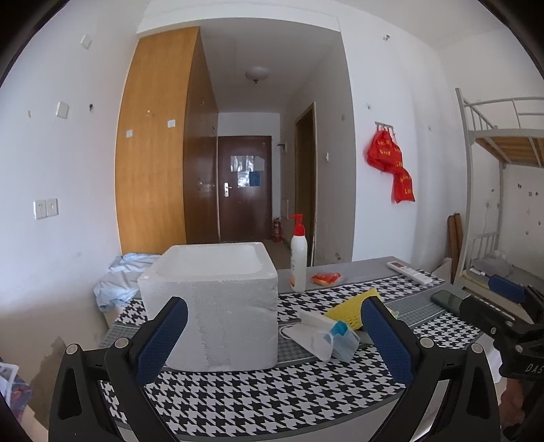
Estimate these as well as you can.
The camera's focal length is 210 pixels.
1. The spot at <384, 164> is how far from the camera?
1.40 meters
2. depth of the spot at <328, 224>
2.00 meters
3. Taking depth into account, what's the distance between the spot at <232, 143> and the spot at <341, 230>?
2.90 meters
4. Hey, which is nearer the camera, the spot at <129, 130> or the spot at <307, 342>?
The spot at <307, 342>
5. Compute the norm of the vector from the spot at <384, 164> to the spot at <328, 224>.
0.81 meters
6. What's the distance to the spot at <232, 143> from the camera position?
3.66 meters
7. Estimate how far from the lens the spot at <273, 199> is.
4.03 meters
